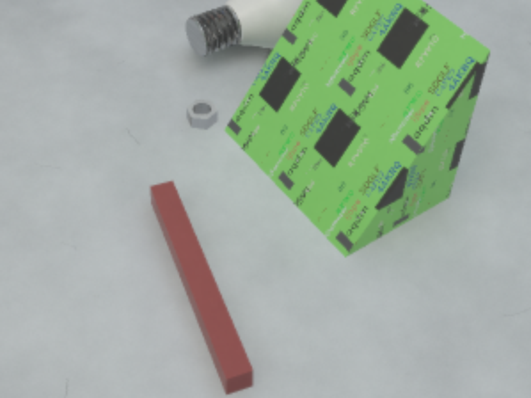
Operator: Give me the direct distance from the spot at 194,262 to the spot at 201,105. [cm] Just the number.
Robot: 12.0
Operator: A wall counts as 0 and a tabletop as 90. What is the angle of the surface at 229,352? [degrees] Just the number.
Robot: 90
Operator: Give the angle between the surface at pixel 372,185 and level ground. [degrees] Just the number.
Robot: 54
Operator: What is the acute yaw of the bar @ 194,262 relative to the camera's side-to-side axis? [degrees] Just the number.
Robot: 69
